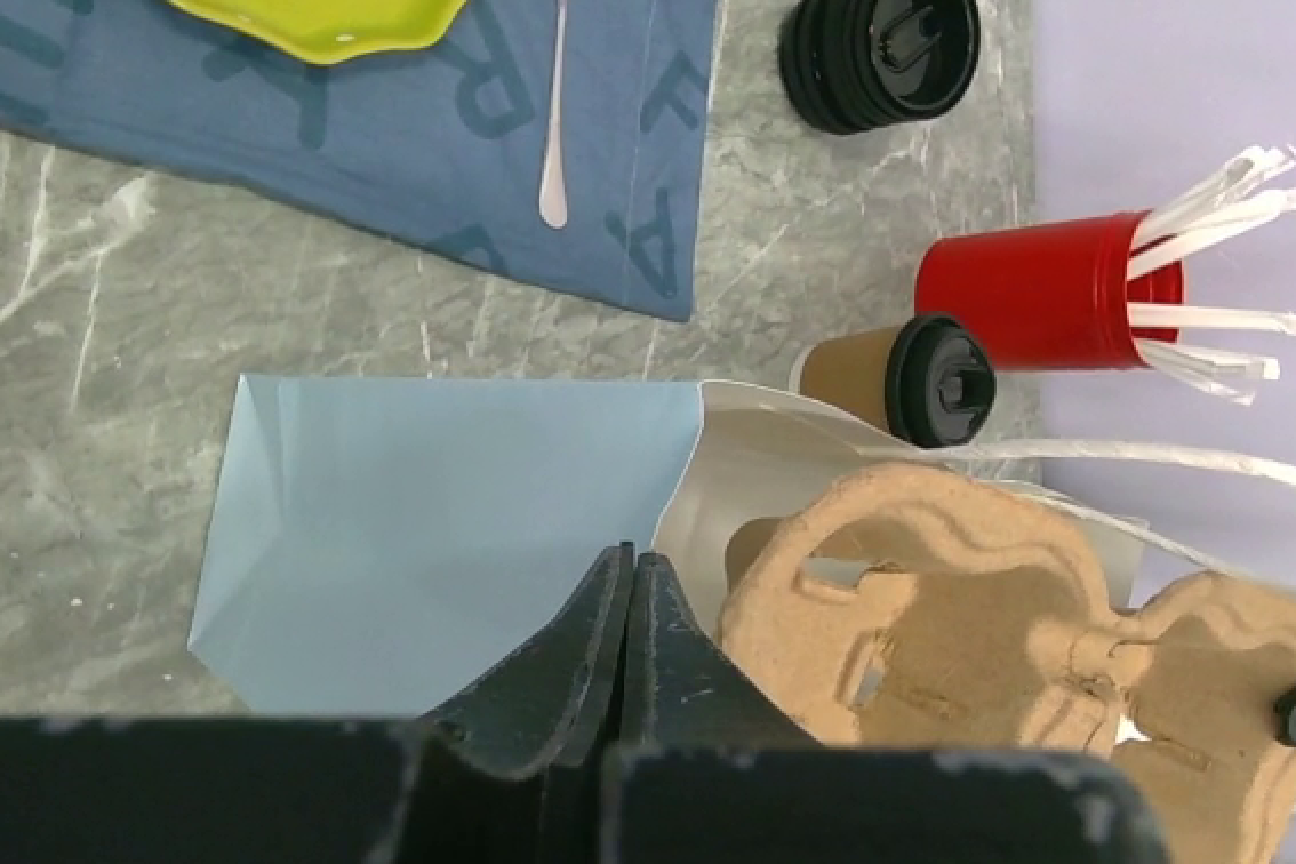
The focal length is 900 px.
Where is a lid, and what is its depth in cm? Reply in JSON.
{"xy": [938, 376], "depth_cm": 50.9}
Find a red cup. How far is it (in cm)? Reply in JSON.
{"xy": [1038, 291], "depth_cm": 60.7}
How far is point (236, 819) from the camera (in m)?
0.032
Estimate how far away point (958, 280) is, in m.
0.653
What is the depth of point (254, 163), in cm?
35.2
